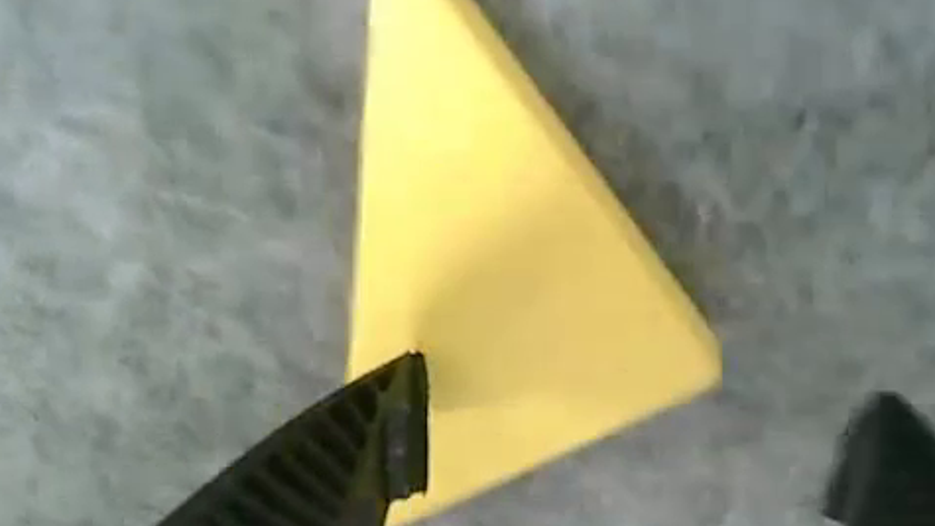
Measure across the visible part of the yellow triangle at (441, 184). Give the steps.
True size ≈ 6.5 cm
Edges: (368, 22), (563, 453)
Apparent size = √((563 - 368)² + (453 - 22)²) = 473 px
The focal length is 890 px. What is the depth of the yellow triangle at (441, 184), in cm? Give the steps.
Depth = focal length · true size / apparent size = 890 · 6.5 / 473 = 12.2 cm
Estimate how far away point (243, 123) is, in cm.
11.6
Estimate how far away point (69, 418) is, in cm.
14.5
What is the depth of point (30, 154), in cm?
12.2
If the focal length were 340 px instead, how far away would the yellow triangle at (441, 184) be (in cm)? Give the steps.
Depth = focal length · true size / apparent size = 340 · 6.5 / 473 = 4.7 cm
